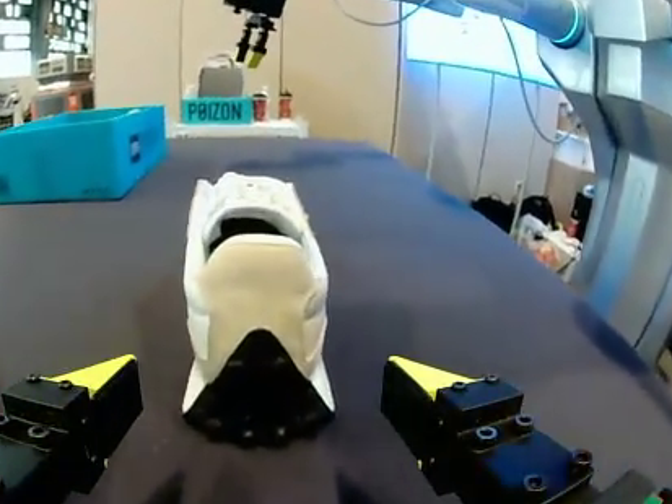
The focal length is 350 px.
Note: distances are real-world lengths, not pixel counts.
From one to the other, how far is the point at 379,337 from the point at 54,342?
27.2cm

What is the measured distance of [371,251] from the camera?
0.425m

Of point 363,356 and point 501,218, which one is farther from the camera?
point 501,218

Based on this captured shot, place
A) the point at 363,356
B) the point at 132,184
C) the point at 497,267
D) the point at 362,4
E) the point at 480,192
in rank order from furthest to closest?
1. the point at 480,192
2. the point at 362,4
3. the point at 132,184
4. the point at 497,267
5. the point at 363,356

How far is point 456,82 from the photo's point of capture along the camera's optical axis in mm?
2236

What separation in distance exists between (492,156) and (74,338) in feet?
9.463

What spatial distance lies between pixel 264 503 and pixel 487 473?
141 mm

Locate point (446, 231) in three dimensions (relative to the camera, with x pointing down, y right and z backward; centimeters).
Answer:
(-2.9, 17.2, -51.1)

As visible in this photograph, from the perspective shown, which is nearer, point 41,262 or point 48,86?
point 41,262

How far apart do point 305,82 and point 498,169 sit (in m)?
1.699

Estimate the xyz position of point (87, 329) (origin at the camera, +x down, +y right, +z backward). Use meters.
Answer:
(0.069, -0.203, -0.227)

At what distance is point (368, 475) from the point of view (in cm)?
16.8

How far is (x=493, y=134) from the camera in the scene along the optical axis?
96.04 inches

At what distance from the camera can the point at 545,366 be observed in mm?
259

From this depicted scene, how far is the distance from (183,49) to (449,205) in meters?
2.373

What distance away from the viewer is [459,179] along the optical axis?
259.6 cm

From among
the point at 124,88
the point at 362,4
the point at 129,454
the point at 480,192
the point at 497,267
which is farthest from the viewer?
the point at 480,192

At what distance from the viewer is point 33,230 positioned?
0.358m

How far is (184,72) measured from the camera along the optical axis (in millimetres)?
2114

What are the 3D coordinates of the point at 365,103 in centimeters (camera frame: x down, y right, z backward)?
(-99.8, 23.1, -218.7)

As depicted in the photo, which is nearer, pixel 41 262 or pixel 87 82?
pixel 41 262

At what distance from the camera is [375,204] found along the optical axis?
591mm

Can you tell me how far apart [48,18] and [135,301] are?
777.8 cm
